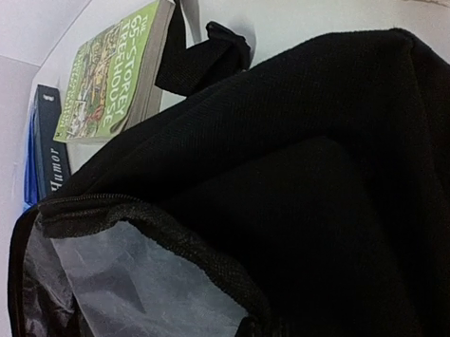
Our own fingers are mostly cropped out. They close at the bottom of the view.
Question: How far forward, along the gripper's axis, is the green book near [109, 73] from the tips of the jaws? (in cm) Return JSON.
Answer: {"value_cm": 22.9}

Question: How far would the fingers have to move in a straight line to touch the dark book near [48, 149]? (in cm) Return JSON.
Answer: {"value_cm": 41.0}

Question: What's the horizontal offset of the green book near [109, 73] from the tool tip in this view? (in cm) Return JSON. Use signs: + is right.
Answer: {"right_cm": -15.9}

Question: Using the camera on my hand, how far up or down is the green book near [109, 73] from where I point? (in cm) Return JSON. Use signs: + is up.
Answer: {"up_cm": 4.0}

